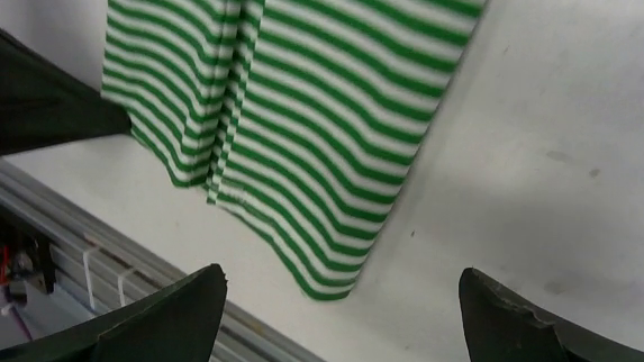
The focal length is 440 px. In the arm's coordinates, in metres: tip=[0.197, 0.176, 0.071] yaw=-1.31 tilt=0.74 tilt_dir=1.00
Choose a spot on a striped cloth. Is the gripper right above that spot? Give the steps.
Striped cloth: at (357, 45)
Spot straight below the gripper: (415, 227)
Error right in the image ≈ -0.027 m
Error up in the image ≈ 0.074 m
Image right, in the arm's axes = (cos(yaw), sin(yaw)) = (cos(-1.31), sin(-1.31)) = (0.258, -0.966)
Image up, in the arm's axes = (-sin(yaw), cos(yaw)) = (0.966, 0.258)
Move = error right × image right + error up × image up = -0.027 × (0.258, -0.966) + 0.074 × (0.966, 0.258) = (0.065, 0.045) m
New position = tip + move = (0.197, 0.176) + (0.065, 0.045) = (0.262, 0.221) m
Distance to move = √(0.065² + 0.045²) = 0.079 m
Lined up (within 0.02 m)? 0.079 ≥ 0.02, so no
